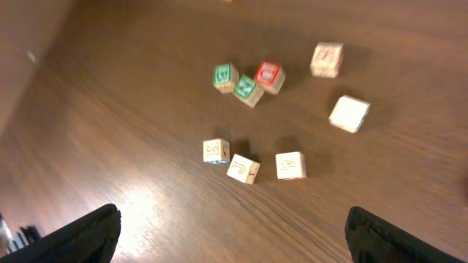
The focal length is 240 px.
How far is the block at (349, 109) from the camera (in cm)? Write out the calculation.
Actual size ~ 3.7 cm
Endpoints: (342, 129), (355, 98)
Apparent size = sqrt((355 - 342)**2 + (129 - 98)**2) = 34 px
Distance from the camera = focal length * actual size / apparent size = 240 * 3.7 / 34 = 26.1 cm
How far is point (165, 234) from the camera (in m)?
0.37
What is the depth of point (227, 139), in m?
0.37
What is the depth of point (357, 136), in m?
0.29
